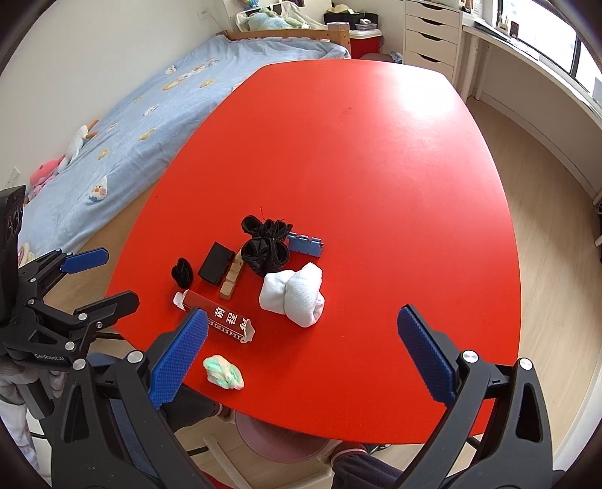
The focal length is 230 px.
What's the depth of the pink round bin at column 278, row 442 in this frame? 39.3 cm.
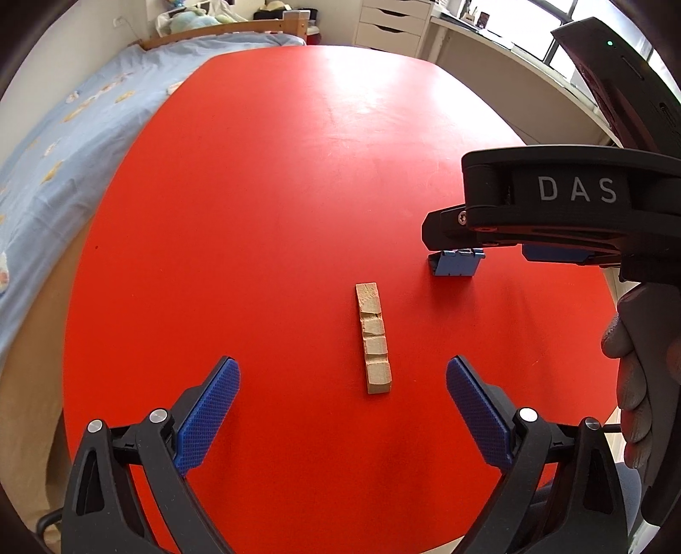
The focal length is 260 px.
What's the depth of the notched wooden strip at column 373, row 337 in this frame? 13.1 cm.
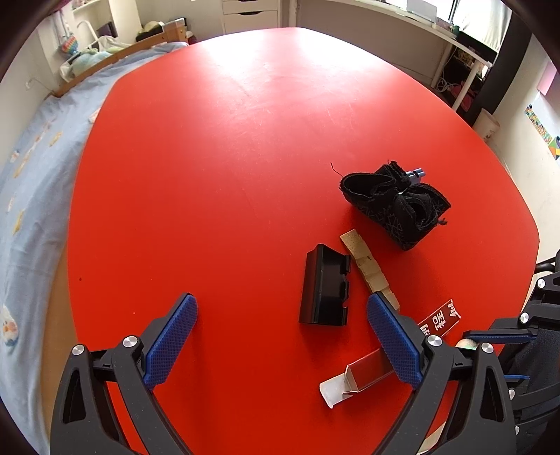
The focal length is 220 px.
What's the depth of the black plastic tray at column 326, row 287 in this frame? 10.3 cm.
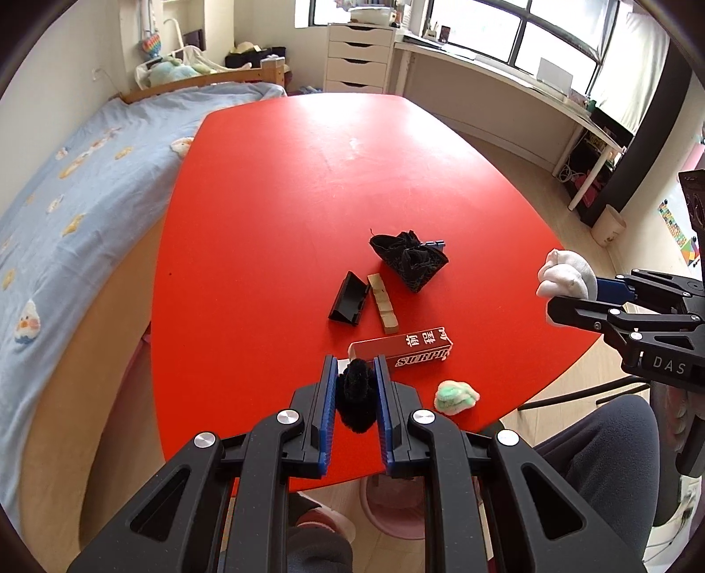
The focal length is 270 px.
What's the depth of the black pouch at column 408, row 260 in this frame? 21.5 cm.
